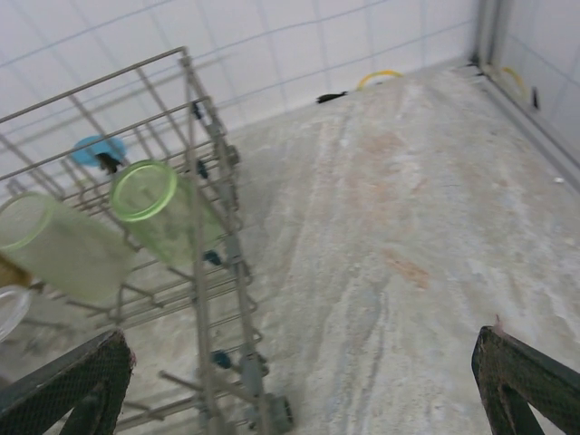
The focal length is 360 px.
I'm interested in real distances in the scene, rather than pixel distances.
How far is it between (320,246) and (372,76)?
0.323 meters

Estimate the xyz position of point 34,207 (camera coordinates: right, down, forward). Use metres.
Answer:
(-0.228, -0.009, 0.309)

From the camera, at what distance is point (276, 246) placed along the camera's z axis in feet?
1.335

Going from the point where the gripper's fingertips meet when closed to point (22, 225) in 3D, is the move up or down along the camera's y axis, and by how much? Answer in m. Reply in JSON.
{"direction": "up", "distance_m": 0.029}

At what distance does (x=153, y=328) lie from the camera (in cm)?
38.2

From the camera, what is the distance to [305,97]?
0.573 meters

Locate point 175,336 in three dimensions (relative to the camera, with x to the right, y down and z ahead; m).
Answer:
(-0.124, 0.124, 0.370)

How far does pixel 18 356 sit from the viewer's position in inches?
13.74

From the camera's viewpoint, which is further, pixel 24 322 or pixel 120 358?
pixel 24 322

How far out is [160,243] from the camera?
339 millimetres

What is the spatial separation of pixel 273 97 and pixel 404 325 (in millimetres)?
402

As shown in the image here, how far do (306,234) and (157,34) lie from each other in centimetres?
33.3

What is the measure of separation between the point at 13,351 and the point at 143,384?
0.130m

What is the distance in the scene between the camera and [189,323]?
374 millimetres

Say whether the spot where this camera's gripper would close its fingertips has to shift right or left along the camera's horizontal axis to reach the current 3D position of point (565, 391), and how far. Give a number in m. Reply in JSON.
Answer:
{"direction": "right", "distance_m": 0.047}

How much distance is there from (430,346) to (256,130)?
0.392m

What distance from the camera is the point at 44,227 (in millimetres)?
299

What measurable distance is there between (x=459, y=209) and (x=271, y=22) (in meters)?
0.345

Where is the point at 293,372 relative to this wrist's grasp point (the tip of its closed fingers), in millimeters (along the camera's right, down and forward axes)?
(-2, 105, 223)

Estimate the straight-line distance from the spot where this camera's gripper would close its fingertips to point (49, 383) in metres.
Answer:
0.056

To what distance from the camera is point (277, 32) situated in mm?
489

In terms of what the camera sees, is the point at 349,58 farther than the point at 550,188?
Yes

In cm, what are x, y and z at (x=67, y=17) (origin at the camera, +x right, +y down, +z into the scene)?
(-28.1, -24.9, 43.6)

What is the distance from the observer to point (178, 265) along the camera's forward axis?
378 mm

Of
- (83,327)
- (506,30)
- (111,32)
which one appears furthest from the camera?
(506,30)

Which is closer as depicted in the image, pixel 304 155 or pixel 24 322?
pixel 24 322

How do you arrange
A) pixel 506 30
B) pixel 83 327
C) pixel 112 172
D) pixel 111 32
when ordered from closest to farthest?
pixel 83 327 → pixel 111 32 → pixel 506 30 → pixel 112 172
